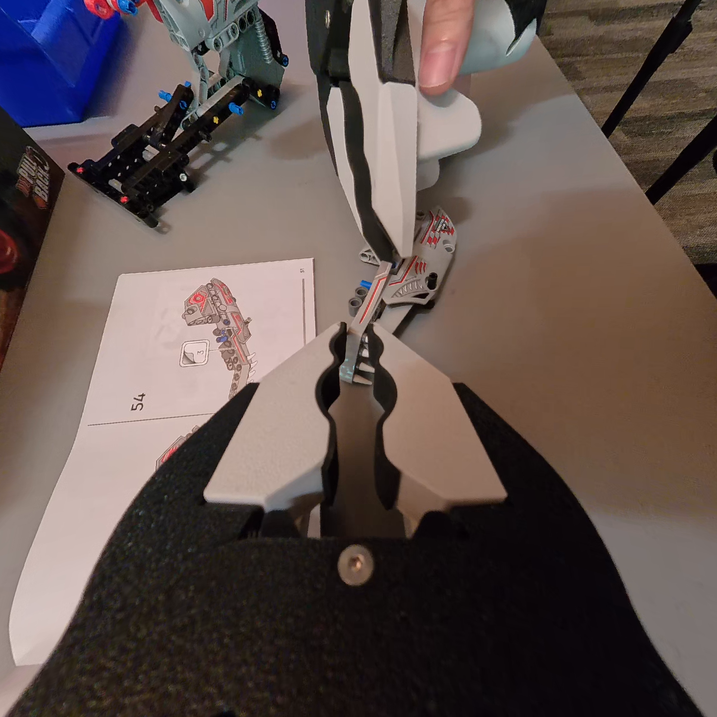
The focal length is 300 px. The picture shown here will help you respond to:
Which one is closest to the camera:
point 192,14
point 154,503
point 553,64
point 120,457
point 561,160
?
point 154,503

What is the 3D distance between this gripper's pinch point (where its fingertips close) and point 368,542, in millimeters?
110

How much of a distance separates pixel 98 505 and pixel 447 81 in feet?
0.816

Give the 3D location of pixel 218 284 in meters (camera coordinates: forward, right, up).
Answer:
(0.193, -0.090, 0.047)

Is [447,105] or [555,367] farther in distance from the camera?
[555,367]

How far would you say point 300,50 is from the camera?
296 mm

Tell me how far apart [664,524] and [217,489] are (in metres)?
0.191

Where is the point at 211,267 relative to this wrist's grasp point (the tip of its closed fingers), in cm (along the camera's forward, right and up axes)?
(4.6, -9.7, 4.5)

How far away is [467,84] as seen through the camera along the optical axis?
10.03 inches

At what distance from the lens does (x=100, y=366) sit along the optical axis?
0.173 m

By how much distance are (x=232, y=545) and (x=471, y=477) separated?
0.166 ft

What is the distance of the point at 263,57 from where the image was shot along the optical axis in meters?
0.227

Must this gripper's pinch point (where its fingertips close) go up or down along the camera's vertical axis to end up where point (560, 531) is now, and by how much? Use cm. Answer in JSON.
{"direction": "down", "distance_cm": 4.8}

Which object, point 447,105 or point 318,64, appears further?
point 318,64

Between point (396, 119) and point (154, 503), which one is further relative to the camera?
point (396, 119)

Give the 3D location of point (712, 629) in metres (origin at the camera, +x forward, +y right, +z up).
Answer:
(0.123, 0.144, -0.111)

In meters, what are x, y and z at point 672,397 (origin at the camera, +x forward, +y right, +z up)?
(0.159, 0.166, -0.021)

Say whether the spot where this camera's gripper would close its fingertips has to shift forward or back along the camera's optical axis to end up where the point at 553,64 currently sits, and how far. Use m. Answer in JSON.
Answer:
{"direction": "forward", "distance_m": 0.125}

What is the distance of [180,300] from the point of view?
0.621ft

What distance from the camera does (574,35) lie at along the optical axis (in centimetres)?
169.0

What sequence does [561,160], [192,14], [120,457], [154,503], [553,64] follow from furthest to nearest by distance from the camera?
[553,64] > [561,160] > [192,14] > [120,457] > [154,503]

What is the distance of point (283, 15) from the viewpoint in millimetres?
322

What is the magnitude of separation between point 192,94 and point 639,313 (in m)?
0.327

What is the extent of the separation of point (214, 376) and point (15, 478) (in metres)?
0.105

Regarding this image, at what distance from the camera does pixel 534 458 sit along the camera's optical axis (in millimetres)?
72

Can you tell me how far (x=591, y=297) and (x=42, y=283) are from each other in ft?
1.144

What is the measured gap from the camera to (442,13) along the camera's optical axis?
117mm
